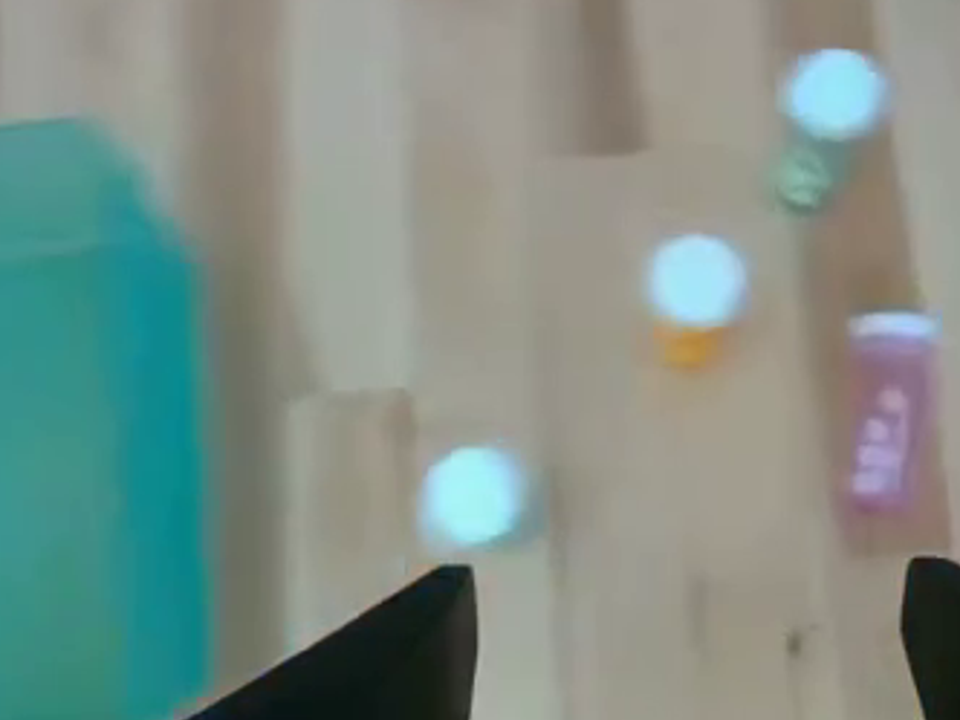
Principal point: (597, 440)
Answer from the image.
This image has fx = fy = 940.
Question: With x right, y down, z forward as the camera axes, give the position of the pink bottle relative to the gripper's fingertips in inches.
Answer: [3.4, -2.1, 7.6]

